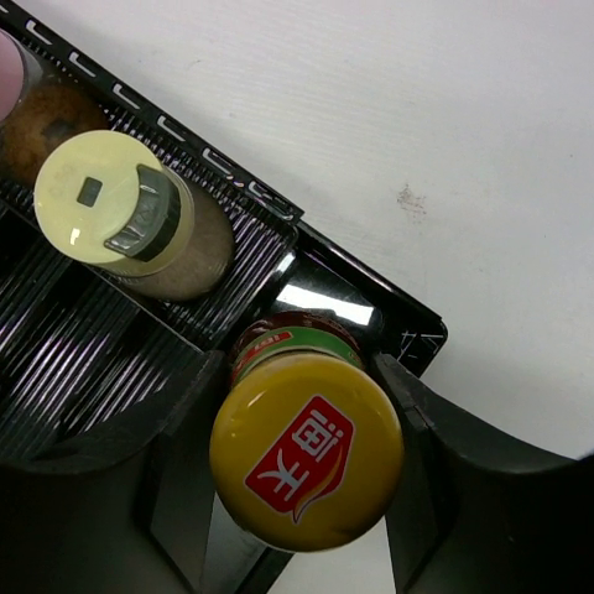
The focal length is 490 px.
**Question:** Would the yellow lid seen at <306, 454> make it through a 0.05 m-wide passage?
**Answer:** Yep.

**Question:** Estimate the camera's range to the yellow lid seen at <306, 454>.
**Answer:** Approximately 0.080 m.

